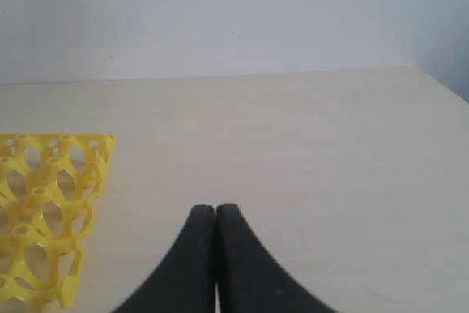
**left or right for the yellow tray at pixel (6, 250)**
left

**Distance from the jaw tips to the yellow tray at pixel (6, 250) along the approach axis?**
about 17.4 cm

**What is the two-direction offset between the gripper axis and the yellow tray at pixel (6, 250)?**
left: 16.6 cm and down: 14.0 cm

